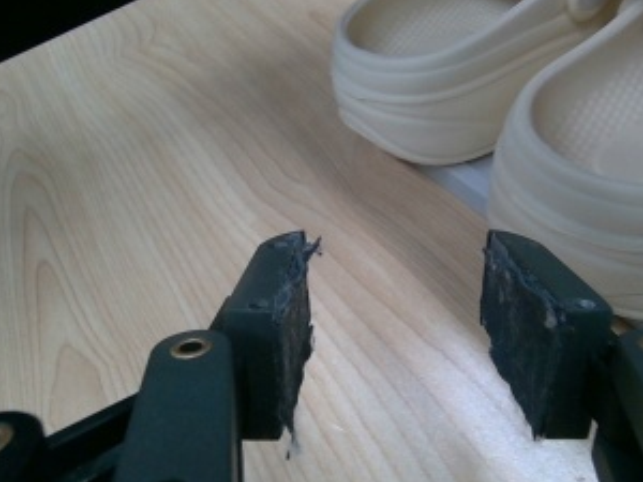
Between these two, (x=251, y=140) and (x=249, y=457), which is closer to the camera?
(x=249, y=457)

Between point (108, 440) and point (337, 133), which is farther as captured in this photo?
point (337, 133)

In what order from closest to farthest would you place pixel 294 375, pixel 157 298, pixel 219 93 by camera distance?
1. pixel 294 375
2. pixel 157 298
3. pixel 219 93

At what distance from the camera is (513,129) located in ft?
0.457

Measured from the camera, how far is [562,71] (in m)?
0.148

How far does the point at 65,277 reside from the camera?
0.237 m

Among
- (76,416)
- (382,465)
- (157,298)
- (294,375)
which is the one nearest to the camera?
(294,375)

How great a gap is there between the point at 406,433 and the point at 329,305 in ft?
0.193

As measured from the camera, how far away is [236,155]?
262 mm

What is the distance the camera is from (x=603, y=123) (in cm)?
15.5

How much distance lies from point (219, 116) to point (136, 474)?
0.261m

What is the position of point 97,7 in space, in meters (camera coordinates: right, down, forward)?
(-0.199, -0.209, 0.431)

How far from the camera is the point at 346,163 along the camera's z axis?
0.236 meters

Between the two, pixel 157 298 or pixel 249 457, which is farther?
pixel 157 298

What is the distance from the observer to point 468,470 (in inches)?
5.50

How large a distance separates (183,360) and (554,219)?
0.106 metres

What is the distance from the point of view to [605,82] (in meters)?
0.159

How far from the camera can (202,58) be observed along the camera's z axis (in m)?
0.336

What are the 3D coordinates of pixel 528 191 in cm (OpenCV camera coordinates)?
(6.1, -1.5, 13.3)

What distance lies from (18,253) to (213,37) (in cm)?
20.1

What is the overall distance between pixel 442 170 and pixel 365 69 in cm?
5.8

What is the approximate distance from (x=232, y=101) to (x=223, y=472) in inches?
10.73

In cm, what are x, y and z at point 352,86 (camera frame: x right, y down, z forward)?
(1.3, -6.2, 18.8)
